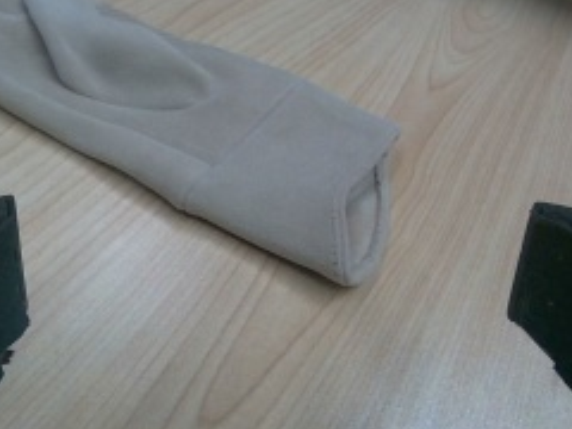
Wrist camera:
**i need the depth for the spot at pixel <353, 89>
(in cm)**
about 23.5 cm

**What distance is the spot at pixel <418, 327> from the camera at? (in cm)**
about 15.3 cm

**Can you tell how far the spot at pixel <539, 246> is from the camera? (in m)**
about 0.087 m

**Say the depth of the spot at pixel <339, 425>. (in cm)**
about 12.9 cm

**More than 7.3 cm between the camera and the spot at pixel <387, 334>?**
yes

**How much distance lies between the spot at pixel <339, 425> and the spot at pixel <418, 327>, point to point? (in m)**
about 0.040 m

